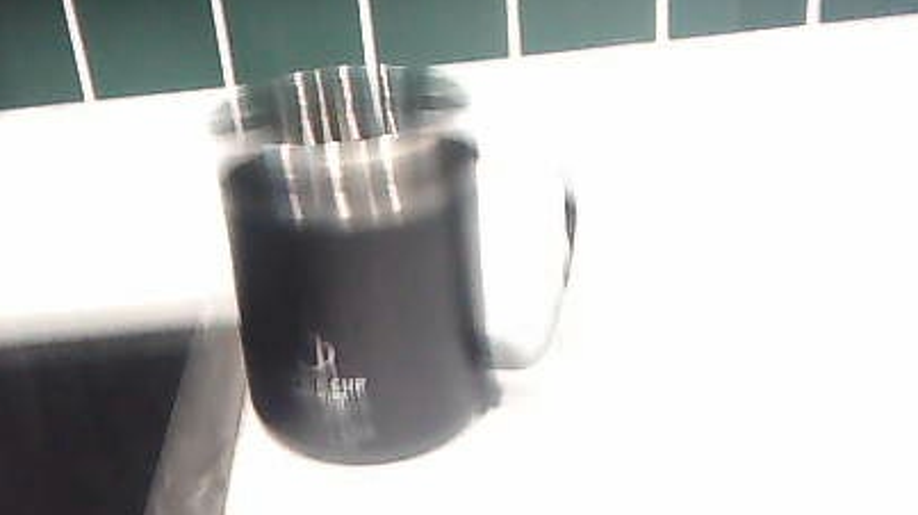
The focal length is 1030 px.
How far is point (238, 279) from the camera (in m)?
0.333
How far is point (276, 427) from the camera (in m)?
0.341
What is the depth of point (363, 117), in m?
0.353
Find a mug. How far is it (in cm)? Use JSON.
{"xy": [349, 176], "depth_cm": 28.8}
